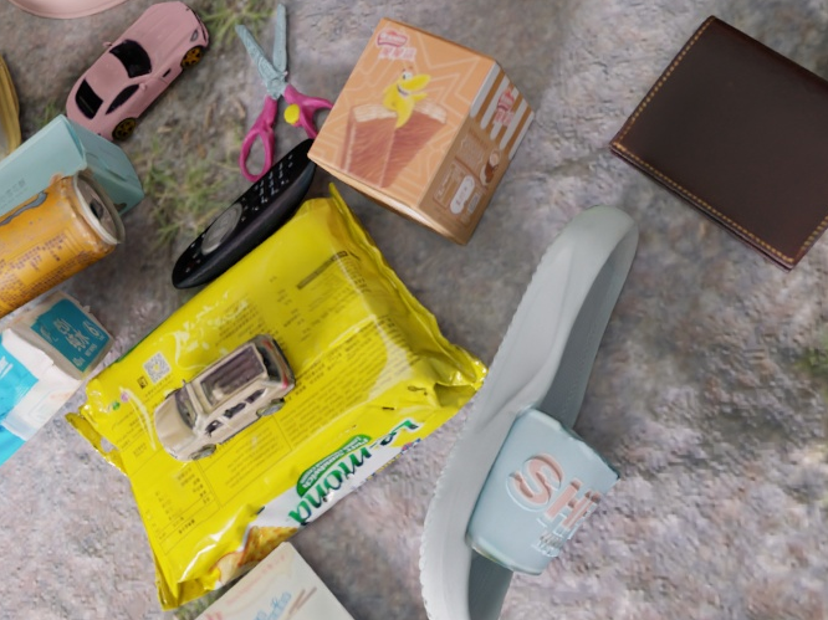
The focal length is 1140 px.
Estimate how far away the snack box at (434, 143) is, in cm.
67.2
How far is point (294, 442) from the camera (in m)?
0.66
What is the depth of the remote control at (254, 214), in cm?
73.9
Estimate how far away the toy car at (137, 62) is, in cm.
82.1
